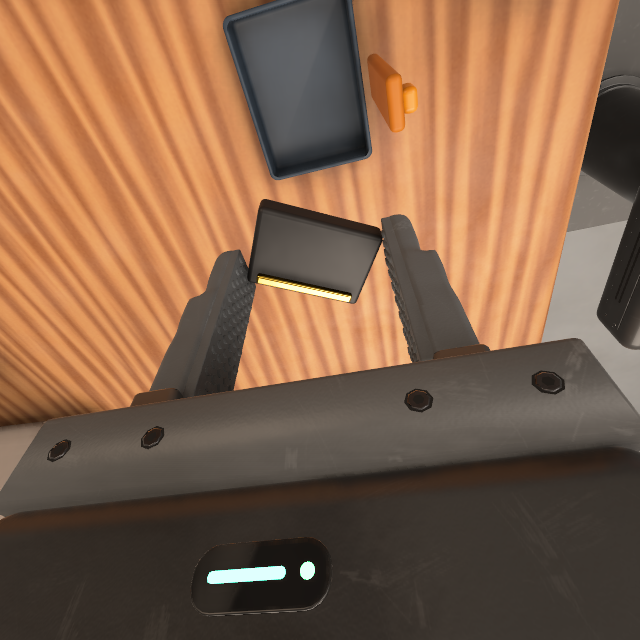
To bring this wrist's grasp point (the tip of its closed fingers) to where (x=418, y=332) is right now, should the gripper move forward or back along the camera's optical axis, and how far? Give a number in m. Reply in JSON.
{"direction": "back", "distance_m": 0.060}

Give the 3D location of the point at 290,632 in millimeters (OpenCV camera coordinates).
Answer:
(-3, 37, 43)

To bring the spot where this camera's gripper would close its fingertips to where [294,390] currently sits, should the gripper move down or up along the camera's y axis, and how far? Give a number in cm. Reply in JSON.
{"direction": "down", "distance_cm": 4.1}

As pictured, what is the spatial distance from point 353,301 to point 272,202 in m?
0.053

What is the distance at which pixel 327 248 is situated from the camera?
0.140 metres

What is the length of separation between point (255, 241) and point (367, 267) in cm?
4.5

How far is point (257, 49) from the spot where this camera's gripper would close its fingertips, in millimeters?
194

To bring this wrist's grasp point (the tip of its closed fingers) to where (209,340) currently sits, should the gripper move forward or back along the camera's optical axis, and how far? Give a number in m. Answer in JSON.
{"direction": "back", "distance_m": 0.042}

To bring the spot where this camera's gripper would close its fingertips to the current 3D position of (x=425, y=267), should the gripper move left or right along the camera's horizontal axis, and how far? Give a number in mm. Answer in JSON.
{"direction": "right", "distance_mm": 34}

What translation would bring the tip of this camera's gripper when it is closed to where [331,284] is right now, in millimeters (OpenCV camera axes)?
(7, 13, -1)

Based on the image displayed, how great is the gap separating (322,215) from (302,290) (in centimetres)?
3.1

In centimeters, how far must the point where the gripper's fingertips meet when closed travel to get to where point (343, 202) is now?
19.5

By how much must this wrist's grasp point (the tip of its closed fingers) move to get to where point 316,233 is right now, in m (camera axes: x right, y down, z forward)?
(0.001, -0.005, -0.016)

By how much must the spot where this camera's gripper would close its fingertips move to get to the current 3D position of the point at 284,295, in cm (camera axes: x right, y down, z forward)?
(-3.6, 0.1, 24.6)

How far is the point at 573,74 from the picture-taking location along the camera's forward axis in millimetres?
266

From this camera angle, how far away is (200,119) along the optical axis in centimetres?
28.4

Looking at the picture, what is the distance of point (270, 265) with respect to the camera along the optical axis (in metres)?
0.145

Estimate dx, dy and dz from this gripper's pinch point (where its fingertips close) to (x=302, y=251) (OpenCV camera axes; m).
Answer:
(-0.004, 0.001, -0.011)

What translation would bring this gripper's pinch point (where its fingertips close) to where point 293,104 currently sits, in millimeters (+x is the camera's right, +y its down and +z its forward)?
(-18, -135, 123)

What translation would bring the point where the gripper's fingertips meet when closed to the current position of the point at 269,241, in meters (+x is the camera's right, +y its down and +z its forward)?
(-0.017, -0.002, -0.014)
